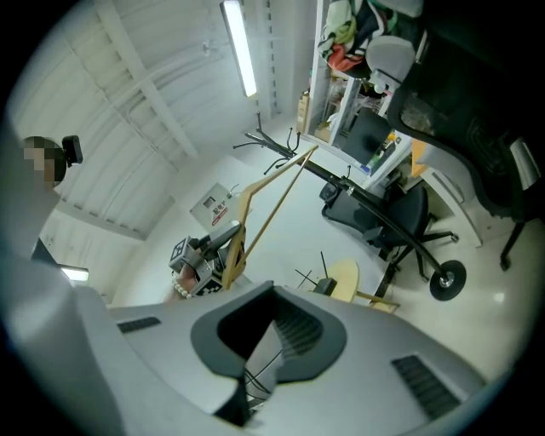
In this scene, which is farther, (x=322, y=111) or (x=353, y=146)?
(x=322, y=111)

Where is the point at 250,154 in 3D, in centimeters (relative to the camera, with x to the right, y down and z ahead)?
(-31.2, -92.1, 185.2)

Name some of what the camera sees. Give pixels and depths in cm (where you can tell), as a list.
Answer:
- coat rack (341, 184): 60.7 cm
- hanger (255, 222)

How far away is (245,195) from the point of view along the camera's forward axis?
356mm

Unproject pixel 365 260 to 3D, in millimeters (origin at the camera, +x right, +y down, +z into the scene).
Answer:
(908, 436, 1040)

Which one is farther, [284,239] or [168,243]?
[168,243]

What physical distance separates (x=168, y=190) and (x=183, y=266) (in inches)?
72.29

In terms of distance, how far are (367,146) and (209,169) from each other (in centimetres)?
190.9

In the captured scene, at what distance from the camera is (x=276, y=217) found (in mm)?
1240

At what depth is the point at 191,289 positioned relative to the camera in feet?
0.701

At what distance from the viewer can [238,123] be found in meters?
1.976

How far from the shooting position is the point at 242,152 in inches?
74.36

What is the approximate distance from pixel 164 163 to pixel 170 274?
57.25 inches

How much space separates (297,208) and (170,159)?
1811 mm

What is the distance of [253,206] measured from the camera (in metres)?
1.298

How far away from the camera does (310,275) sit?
1.028 meters

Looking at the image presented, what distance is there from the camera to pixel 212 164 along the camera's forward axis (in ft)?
5.133

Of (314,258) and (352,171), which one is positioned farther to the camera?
(352,171)
